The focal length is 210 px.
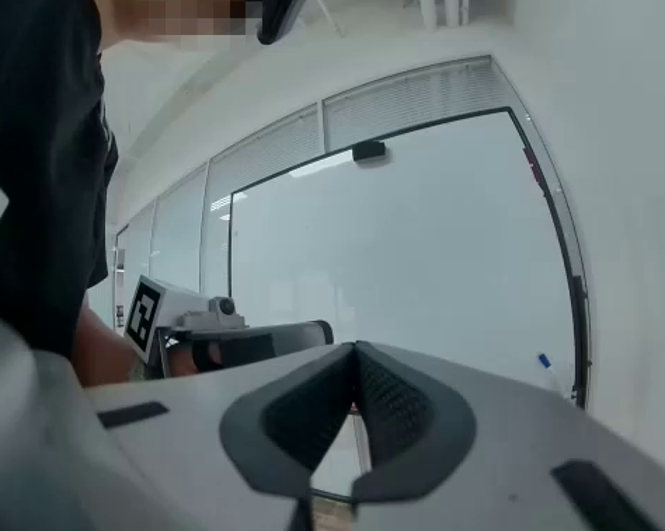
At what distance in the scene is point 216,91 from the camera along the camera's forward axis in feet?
5.842

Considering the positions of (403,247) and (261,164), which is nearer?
(403,247)

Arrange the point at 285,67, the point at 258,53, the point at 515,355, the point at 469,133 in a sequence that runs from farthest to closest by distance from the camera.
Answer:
the point at 258,53 → the point at 285,67 → the point at 469,133 → the point at 515,355

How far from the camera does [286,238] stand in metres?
0.790

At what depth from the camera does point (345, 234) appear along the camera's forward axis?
683 millimetres

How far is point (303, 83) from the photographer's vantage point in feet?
3.985

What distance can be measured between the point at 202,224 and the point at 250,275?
109.4 cm

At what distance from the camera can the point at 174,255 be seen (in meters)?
1.802

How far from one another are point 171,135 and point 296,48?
205.9cm

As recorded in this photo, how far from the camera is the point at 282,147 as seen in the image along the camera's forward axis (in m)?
1.267

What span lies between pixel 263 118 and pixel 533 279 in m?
1.848

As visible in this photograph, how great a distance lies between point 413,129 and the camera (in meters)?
0.593

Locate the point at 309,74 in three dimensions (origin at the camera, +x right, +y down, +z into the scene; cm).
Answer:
(-20.6, -139.0, 119.7)

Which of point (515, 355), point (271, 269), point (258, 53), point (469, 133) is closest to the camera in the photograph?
point (515, 355)

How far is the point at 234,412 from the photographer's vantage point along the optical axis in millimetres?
51

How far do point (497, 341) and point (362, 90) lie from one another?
142.8 centimetres

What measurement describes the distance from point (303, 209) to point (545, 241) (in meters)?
0.787

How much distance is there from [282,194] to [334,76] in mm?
1042

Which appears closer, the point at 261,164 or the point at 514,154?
the point at 514,154

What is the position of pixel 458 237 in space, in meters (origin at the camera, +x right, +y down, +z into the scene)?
(0.351, -0.072, 0.528)

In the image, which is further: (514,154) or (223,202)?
(223,202)

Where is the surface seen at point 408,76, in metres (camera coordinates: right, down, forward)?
(0.430, -1.103, 0.897)

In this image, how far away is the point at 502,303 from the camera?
466 mm
